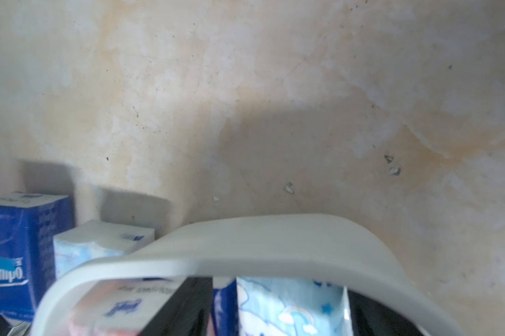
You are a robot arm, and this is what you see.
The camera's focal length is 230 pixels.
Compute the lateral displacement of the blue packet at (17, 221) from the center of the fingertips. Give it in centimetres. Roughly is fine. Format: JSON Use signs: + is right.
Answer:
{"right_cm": -15}
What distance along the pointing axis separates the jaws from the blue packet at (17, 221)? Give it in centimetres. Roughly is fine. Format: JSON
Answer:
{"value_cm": 4}
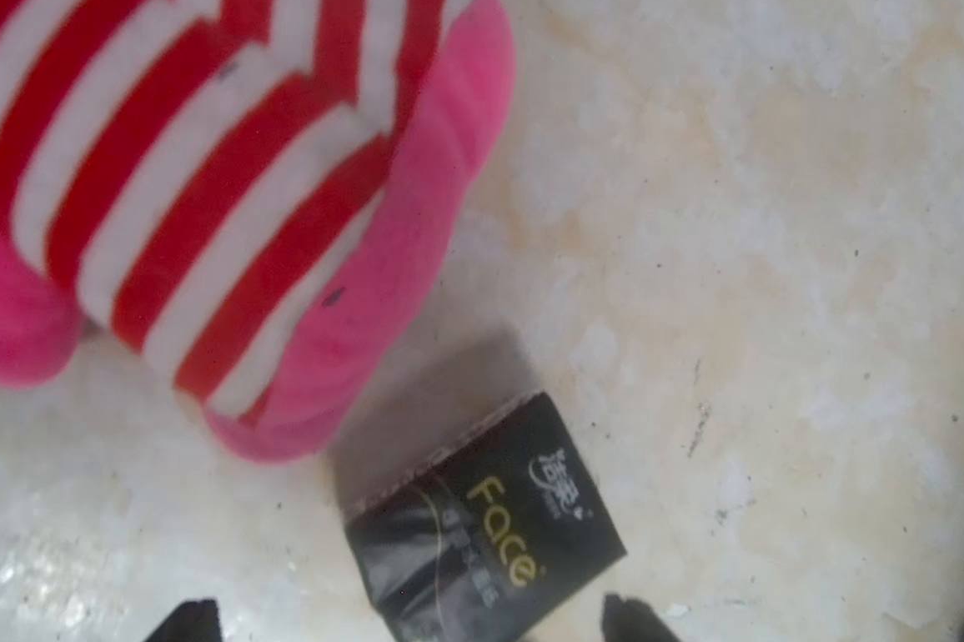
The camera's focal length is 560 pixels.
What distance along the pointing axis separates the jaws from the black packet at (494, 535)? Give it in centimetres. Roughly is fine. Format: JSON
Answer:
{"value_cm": 4}
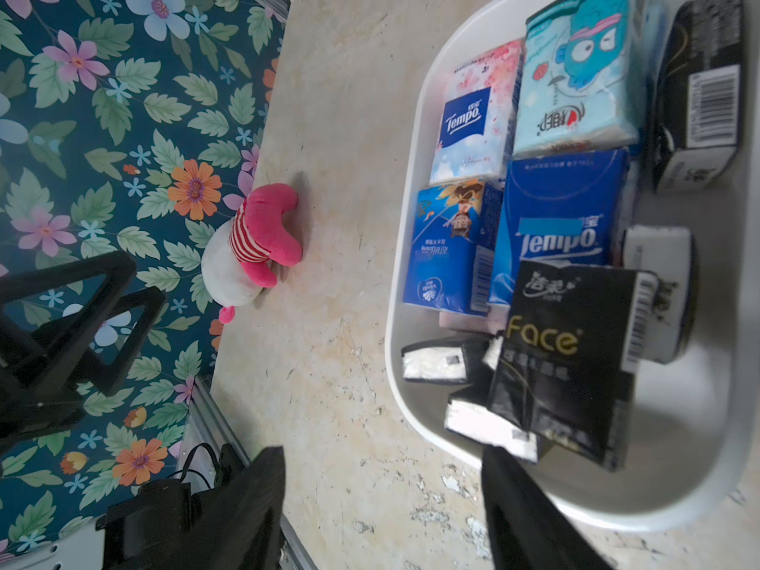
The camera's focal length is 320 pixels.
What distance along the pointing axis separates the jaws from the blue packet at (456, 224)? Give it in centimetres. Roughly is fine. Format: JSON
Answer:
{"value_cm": 12}
